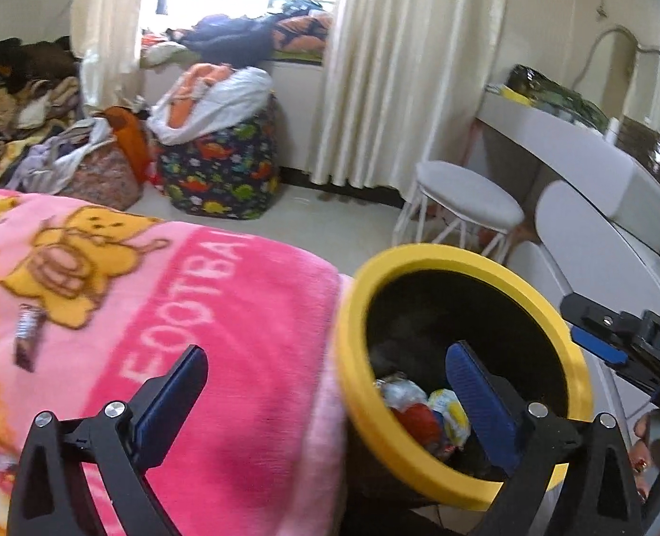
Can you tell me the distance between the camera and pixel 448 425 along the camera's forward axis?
0.34m

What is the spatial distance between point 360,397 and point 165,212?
4.251 ft

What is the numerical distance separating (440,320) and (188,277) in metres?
0.29

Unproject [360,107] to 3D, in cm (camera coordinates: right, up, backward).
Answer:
(13.0, 66.1, -108.1)

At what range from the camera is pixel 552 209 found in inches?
22.86

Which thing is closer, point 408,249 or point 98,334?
point 98,334

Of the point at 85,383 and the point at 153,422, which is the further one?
the point at 85,383

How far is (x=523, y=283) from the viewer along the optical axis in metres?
0.30

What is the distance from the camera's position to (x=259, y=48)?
3.327 feet

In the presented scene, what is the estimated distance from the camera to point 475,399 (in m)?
0.09

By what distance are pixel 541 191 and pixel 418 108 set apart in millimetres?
723

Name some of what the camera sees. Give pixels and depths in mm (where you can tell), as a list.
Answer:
- white curved desk (609, 233)
- dinosaur-print bag (219, 171): 997 mm
- white stool (466, 199): 691 mm
- small dark wrapper (28, 335)
- pink blanket (228, 347): 207 mm

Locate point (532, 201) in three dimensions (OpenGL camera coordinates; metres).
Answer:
(1.019, 0.336, -1.192)

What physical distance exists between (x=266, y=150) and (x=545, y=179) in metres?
1.30

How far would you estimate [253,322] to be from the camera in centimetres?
23.0

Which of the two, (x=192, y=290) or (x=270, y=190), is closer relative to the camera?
(x=192, y=290)

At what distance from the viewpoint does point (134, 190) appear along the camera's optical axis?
1.17m

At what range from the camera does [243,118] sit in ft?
2.95
